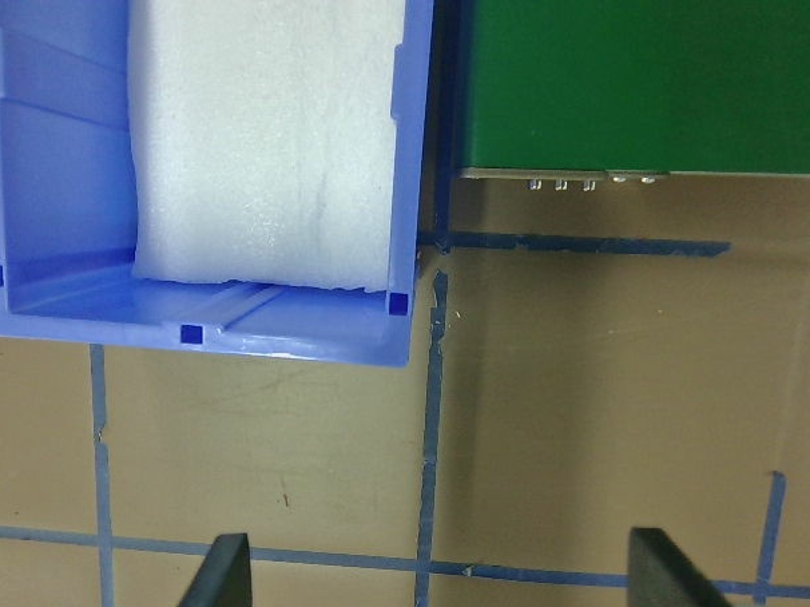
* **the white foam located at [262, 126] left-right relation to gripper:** left
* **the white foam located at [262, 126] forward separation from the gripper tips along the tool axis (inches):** 9
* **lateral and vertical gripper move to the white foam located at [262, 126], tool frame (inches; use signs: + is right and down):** [-3, -6]
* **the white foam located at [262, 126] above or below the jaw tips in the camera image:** above
